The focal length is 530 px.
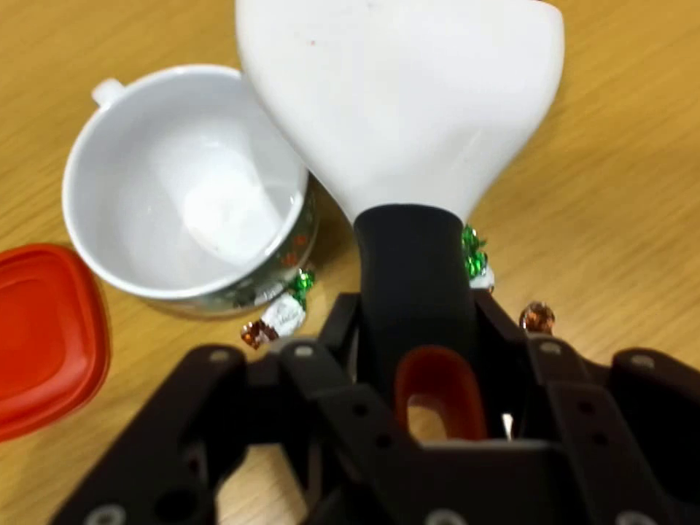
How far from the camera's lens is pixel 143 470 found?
0.273 ft

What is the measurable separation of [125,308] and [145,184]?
8.0cm

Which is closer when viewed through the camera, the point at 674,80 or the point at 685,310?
the point at 685,310

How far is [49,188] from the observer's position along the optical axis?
34.4 centimetres

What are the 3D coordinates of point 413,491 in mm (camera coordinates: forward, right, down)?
(76, 9, 32)

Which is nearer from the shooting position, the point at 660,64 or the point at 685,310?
the point at 685,310

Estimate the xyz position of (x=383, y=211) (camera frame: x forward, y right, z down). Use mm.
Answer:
(169, 10, -16)

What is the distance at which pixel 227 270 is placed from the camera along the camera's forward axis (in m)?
0.309

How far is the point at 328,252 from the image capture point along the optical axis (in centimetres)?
32.3

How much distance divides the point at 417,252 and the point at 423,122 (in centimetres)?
4.9

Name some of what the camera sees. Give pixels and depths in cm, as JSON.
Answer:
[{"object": "table", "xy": [656, 240], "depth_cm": 32.2}]

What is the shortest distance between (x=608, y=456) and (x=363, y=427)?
3.7 cm

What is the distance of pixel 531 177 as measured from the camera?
33.6 cm

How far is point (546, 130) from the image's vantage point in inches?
13.48

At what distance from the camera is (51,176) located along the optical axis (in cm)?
34.7

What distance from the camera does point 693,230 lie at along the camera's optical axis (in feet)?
1.057

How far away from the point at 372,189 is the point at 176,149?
0.171 metres

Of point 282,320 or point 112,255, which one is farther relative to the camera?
point 282,320
